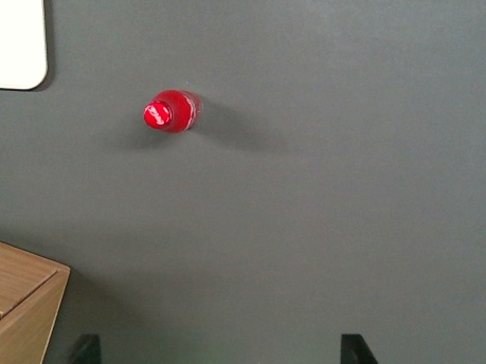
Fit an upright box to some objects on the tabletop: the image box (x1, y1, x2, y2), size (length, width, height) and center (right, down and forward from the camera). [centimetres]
- red soda bottle: [144, 90, 201, 133]; [4.6, 4.3, 15.6]; [-8.1, -9.0, 51.0] cm

